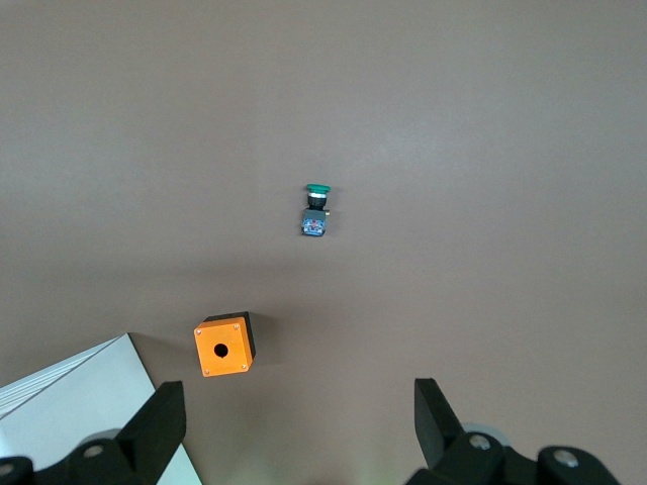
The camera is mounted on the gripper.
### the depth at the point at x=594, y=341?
Roughly 64.1 cm.

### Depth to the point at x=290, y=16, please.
Close to 58.6 cm.

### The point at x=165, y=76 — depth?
Approximately 60.4 cm.

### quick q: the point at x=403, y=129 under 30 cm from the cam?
Nope.

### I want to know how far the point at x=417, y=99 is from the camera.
Roughly 59.8 cm.

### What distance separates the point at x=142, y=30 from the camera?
I'd say 59.5 cm.

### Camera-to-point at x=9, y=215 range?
63.9 cm from the camera.

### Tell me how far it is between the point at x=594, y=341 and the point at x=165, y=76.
I get 81.3 cm.

